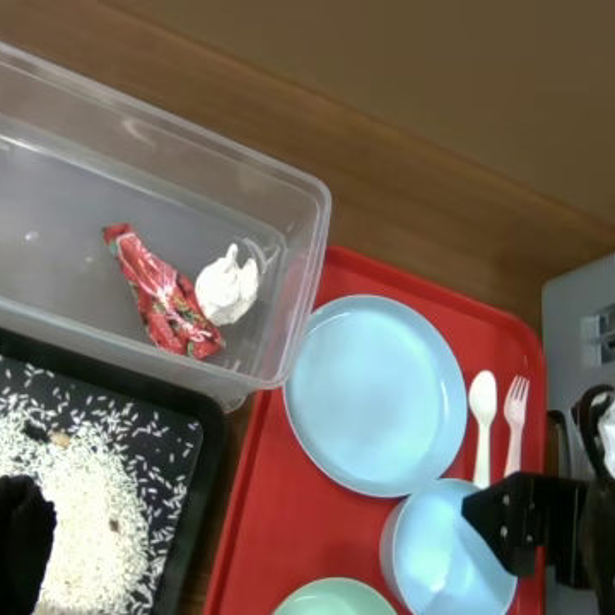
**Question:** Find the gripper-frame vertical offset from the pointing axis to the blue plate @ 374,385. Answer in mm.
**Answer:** Down: 220 millimetres

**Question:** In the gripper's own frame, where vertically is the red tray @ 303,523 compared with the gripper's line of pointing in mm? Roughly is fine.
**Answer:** Down: 285 millimetres

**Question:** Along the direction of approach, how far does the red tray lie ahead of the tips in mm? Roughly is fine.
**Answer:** 259 millimetres

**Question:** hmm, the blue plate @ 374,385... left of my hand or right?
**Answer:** Right

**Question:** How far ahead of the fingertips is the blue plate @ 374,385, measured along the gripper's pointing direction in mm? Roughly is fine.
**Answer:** 364 millimetres

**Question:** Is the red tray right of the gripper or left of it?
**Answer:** Left

